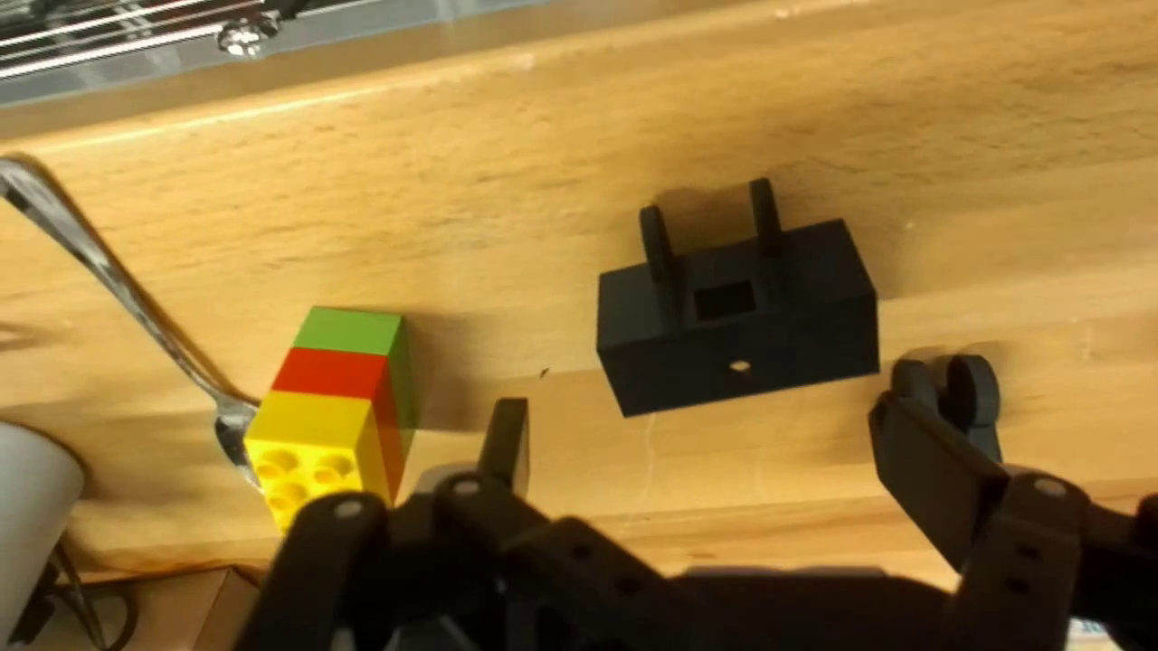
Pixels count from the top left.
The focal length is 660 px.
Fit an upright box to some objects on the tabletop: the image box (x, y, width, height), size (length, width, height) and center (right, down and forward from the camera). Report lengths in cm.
- black plastic part: [597, 179, 282, 237], [7.0, 4.1, 4.5], [4.1, -1.1, 18.7] cm

